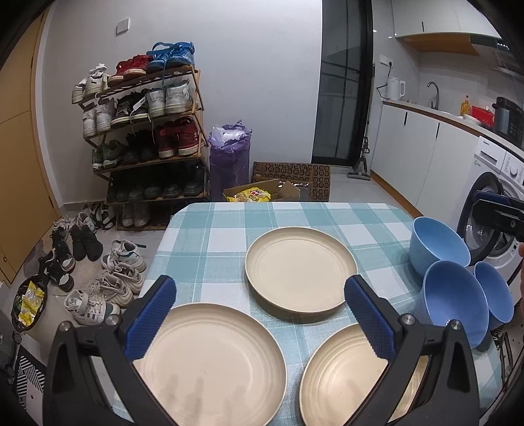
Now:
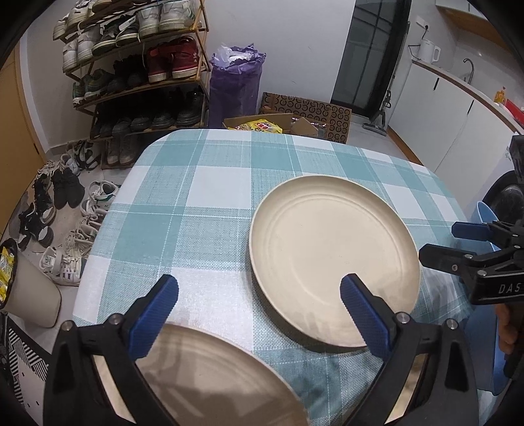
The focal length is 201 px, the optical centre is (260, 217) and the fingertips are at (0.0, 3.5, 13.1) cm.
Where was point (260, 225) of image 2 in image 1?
[251, 258]
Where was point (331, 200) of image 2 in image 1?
[297, 241]
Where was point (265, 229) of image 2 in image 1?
[254, 260]
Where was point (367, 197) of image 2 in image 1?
[320, 236]
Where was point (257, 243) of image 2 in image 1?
[250, 268]
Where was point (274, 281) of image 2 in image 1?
[260, 285]
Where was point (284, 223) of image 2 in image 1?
[266, 256]
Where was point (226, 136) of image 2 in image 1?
[227, 207]
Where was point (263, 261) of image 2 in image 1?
[254, 278]
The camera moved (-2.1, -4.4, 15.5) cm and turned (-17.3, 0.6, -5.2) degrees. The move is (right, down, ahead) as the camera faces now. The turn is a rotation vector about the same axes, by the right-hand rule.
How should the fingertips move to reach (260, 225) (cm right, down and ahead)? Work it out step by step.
Same point in image 1: (251, 258)
Lens distortion: small
With the camera's turn undone = (251, 258) rotated by (17.3, -0.6, 5.2) degrees = (248, 196)
Disparity in y = 196 - 225 = -29 px
Pixels from centre = 196 - 217 = -21 px
Depth = (focal length × move down - pixels from centre × move ahead) / disparity = (201 × (-4.4) - (-21) × 15.5) / (-29) = (-884.4 - (-325.5)) / (-29) = -558.9 / (-29) = 19.3 cm
Right of the camera = (x - centre x) × depth / focal length = (260 - 260) × 19.3 / 201 = 0.0 cm
Down from the camera = (y - centre y) × depth / focal length = (225 - 217) × 19.3 / 201 = 0.8 cm
From the fingertips = (right, down, depth) - fingertips = (0.0, 0.8, 19.3) - (0.0, 3.5, 13.1) = (0.0, -2.7, 6.2) cm
Between the fingers? no
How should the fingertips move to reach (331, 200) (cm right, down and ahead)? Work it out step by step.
Same point in image 1: (297, 241)
Lens distortion: too large to triangulate
Depth by eye ≈ 24.3 cm
Right of the camera ≈ 9.0 cm
Down from the camera ≈ -2.2 cm
From the fingertips = (right, down, depth) - fingertips = (9.0, -2.2, 24.3) - (0.0, 3.5, 13.1) = (9.0, -5.7, 11.2) cm
Between the fingers? no
